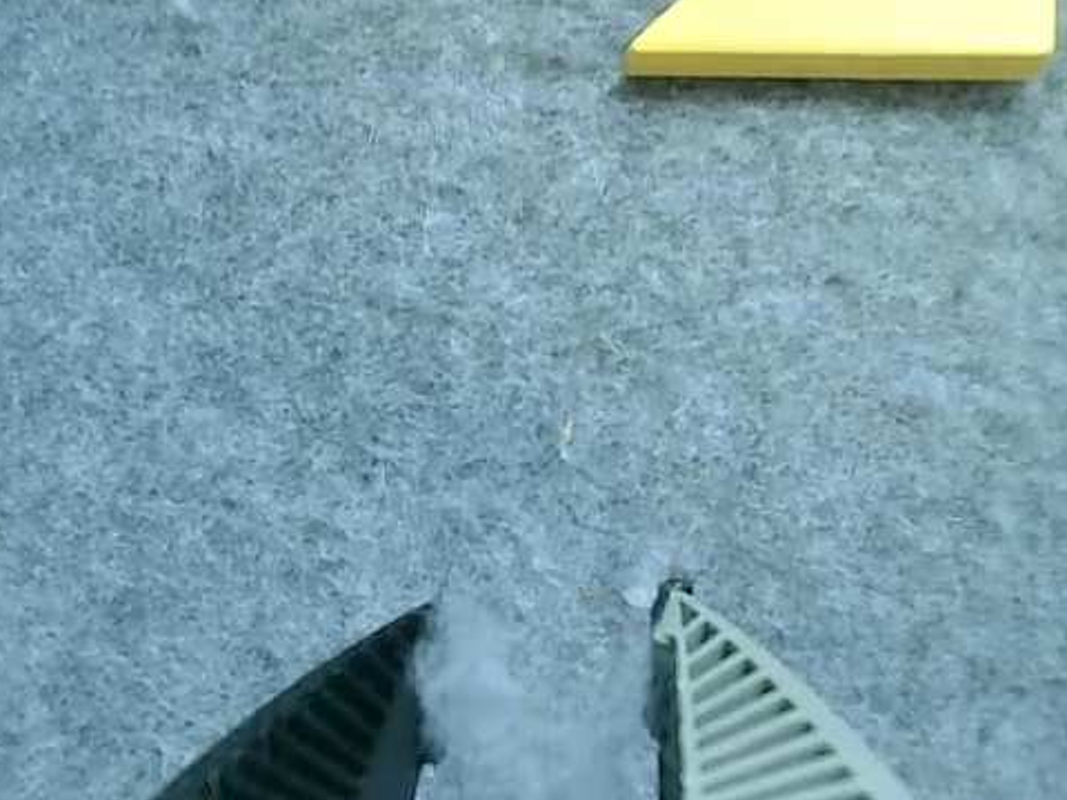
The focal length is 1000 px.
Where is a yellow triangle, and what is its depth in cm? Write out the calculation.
Pixel: (861, 14)
Edges: (659, 14), (1056, 14)
Span in pixels = 1056 - 659 = 397 px
Actual span: about 6.3 cm
Distance = focal length * actual span / span in pixels = 1000 * 6.3 / 397 = 15.9 cm
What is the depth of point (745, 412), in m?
0.167
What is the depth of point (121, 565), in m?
0.176
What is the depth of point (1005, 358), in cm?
16.4
